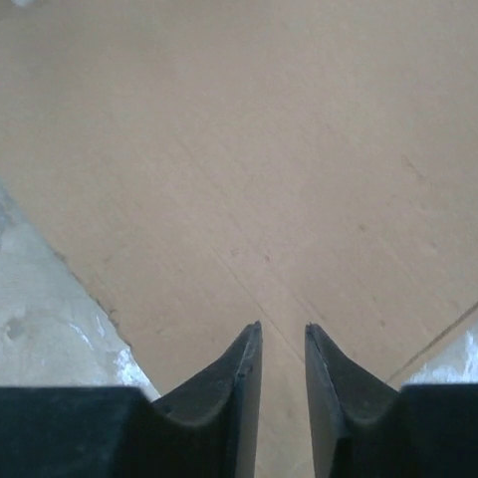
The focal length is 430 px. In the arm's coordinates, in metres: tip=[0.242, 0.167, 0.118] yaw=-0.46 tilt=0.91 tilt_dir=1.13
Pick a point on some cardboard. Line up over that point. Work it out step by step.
Cardboard: at (292, 163)
Going straight down, the gripper lands at: (287, 313)
Gap right in the image ≈ 0.001 m
Gap up in the image ≈ 0.070 m
Image right, in the arm's axes = (cos(yaw), sin(yaw)) = (cos(-0.46), sin(-0.46)) = (0.896, -0.444)
Image up, in the arm's axes = (-sin(yaw), cos(yaw)) = (0.444, 0.896)
Move = gap right * image right + gap up * image up = 0.001 * (0.896, -0.444) + 0.070 * (0.444, 0.896) = (0.032, 0.062) m
New position = tip + move = (0.242, 0.167) + (0.032, 0.062) = (0.274, 0.229) m
Length of the move = sqrt(0.032^2 + 0.062^2) = 0.070 m
Lined up before the move (within 0.02 m)? 0.070 >= 0.02, so no
